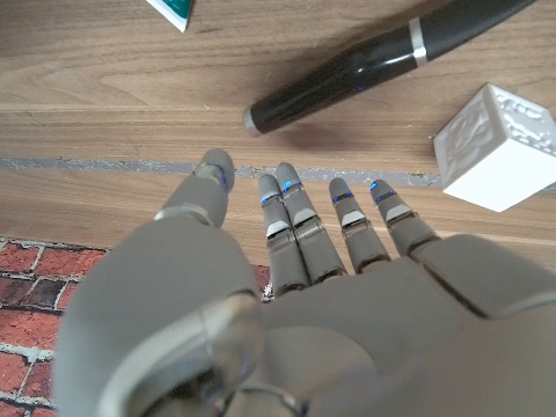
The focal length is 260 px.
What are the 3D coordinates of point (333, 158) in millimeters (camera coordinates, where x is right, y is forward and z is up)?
(56, 256, 46)

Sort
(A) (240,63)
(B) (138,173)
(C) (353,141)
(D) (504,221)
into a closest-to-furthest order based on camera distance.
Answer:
(A) (240,63) → (C) (353,141) → (D) (504,221) → (B) (138,173)

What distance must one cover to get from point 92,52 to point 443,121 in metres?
0.286

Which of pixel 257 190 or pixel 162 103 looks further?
pixel 257 190

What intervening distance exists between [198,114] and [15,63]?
0.158 meters

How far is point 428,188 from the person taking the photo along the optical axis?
0.861 feet

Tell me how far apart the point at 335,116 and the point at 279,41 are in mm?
69

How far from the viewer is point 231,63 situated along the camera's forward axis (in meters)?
0.201

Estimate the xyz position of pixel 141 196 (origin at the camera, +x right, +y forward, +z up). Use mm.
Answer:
(-195, 388, 16)

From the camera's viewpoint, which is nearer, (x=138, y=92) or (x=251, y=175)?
(x=138, y=92)

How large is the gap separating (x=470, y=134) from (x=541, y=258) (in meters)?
0.290

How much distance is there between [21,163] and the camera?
379 mm

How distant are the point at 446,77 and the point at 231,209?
27.9cm

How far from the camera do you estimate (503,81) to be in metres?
0.170

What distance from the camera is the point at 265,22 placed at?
17.4 centimetres

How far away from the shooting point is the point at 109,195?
0.404m

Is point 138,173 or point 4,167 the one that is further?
point 4,167

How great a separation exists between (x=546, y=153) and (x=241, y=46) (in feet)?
0.685

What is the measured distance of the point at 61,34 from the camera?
213mm

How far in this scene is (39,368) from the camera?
0.511 metres

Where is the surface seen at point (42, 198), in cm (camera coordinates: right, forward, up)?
(-38.8, 45.6, 1.4)

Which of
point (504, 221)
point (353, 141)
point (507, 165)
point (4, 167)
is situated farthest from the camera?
point (4, 167)

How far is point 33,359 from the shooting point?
0.520 m
